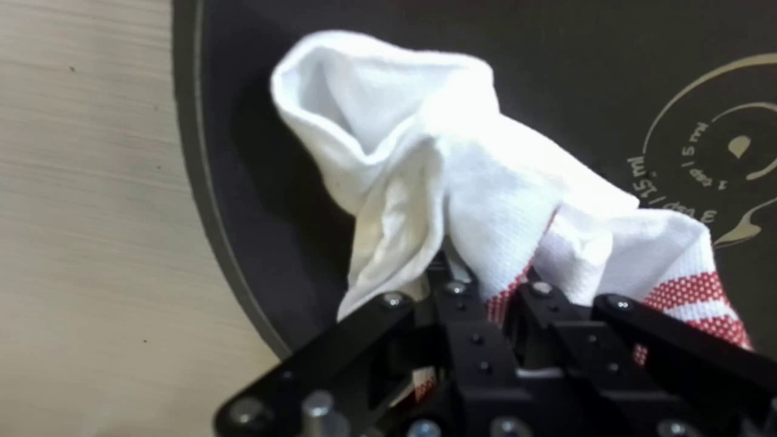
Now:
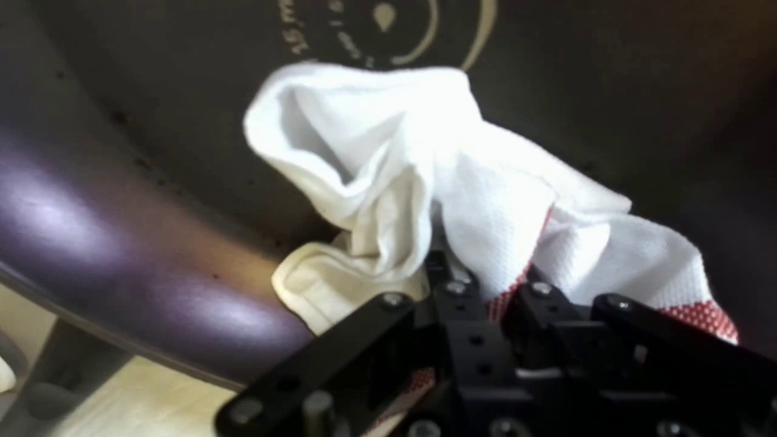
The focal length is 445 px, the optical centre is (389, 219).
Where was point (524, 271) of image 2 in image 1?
moved
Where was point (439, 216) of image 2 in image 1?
moved
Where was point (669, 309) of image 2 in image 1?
moved
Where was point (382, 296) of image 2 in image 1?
on the gripper
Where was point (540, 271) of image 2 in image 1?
moved
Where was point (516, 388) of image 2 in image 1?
on the gripper
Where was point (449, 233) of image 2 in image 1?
moved
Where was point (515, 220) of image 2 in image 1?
moved
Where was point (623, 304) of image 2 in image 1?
on the gripper
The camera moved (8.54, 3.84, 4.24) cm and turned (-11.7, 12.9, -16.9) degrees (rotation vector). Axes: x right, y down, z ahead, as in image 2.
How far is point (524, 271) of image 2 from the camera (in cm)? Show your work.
Match in image 1: it moved, so can't triangulate
Depth by eye ~ 13.6 cm
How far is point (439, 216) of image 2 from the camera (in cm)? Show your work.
Match in image 1: it moved, so can't triangulate
Depth by eye ~ 14.9 cm
